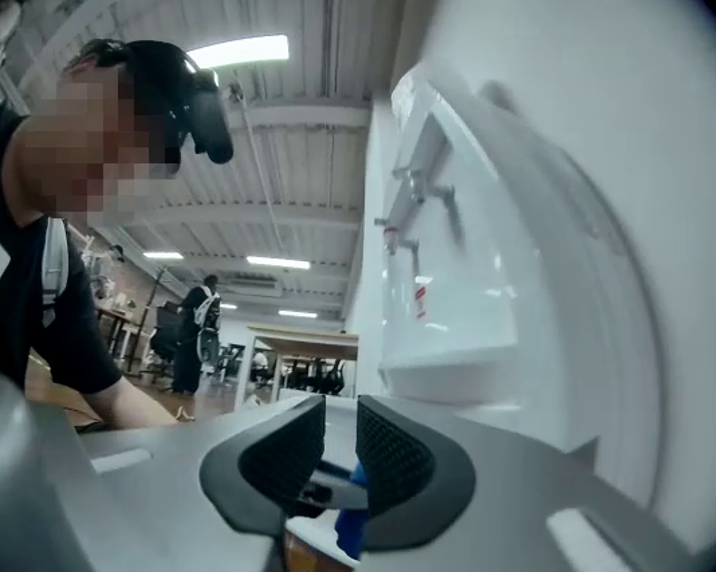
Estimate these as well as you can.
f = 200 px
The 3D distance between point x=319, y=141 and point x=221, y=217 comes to 1.94 metres.
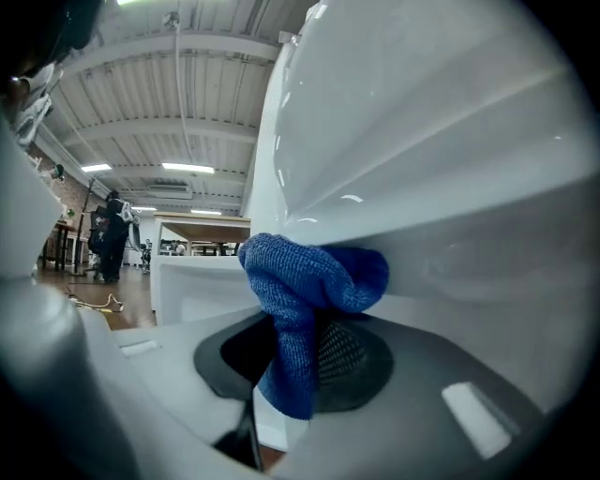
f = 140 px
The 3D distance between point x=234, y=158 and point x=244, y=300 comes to 3.60 metres.
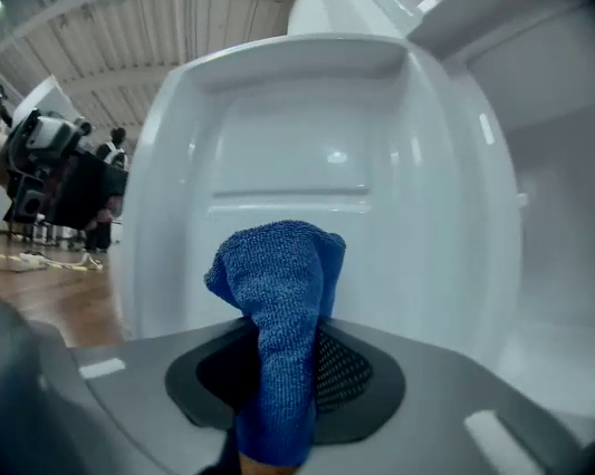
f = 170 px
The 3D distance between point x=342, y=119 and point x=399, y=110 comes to 0.06 metres.
